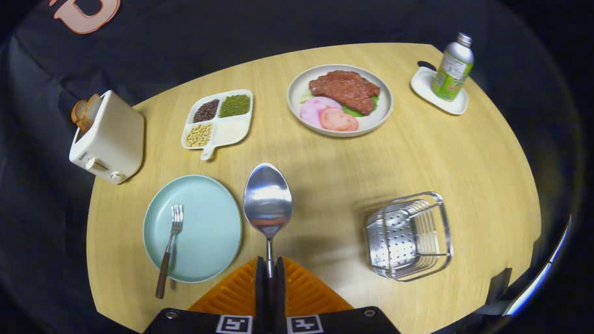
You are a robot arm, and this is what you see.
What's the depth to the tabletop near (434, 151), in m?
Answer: 0.322 m
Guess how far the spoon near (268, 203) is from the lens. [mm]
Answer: 156 mm
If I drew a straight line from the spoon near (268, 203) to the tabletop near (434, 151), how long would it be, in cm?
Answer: 32.2 cm
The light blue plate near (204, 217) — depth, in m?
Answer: 0.330 m
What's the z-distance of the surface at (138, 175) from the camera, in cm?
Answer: 41.4 cm
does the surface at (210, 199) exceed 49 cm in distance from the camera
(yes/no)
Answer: no
